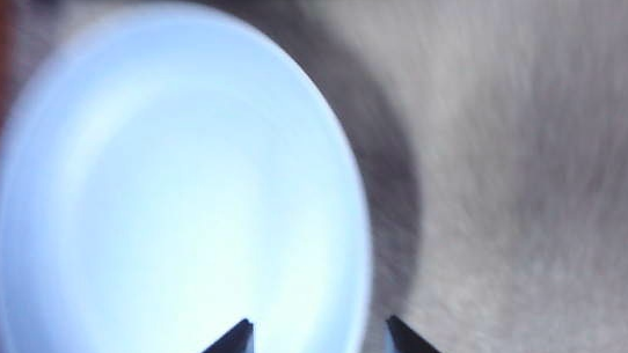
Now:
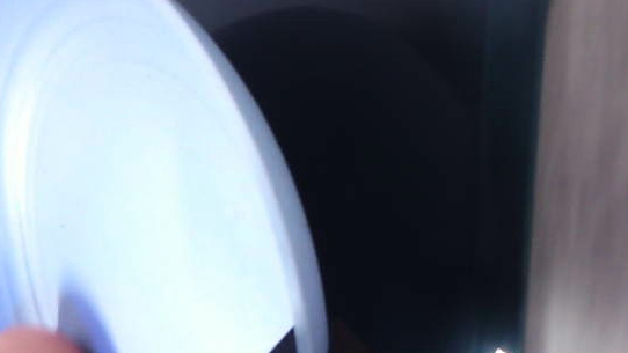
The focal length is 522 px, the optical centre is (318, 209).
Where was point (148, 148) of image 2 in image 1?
out of view
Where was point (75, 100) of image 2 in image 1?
out of view
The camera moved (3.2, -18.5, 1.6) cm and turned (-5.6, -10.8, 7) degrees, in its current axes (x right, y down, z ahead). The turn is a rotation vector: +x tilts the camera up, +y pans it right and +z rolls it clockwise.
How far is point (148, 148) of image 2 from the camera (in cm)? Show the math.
In image 1: out of view, so can't triangulate
Depth by eye ≈ 15.4 cm
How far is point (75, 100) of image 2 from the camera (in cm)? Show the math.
In image 1: out of view, so can't triangulate
Depth by eye ≈ 17.1 cm
